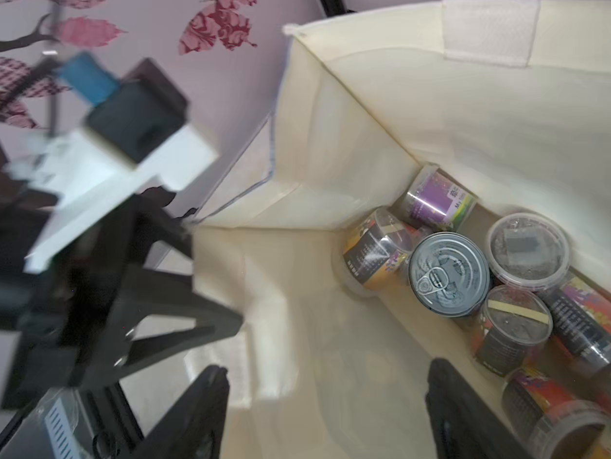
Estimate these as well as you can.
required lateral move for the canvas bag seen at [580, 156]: right
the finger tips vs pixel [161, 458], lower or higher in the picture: higher
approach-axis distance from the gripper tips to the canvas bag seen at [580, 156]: 13.6 cm
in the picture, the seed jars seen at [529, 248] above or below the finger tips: above
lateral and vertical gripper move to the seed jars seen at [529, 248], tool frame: 18.9 cm right / 9.2 cm down
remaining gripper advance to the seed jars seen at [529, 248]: 19.8 cm
